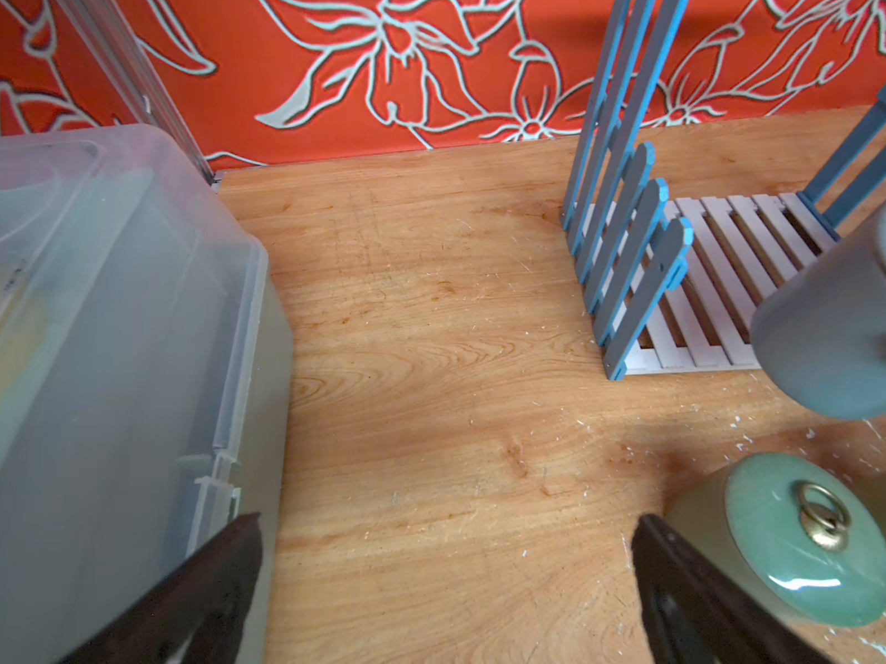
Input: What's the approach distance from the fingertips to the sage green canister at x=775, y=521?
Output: 0.07 m
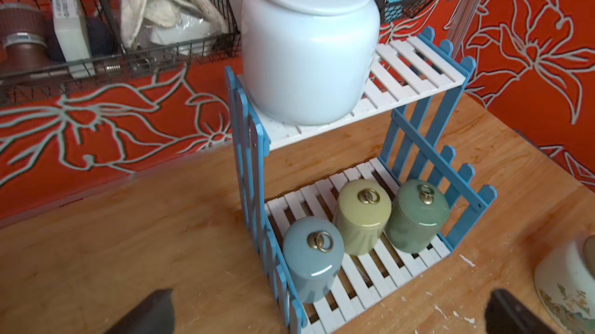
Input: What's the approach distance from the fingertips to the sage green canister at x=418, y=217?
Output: 0.29 m
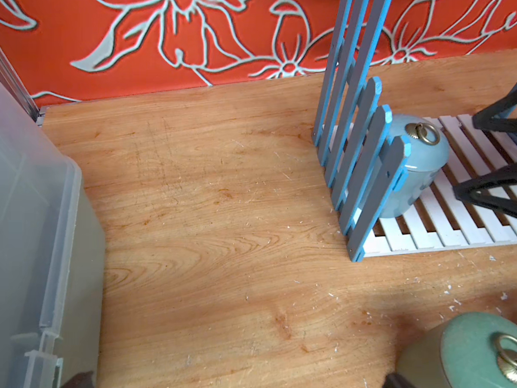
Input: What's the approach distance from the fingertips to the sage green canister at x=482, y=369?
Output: 0.07 m
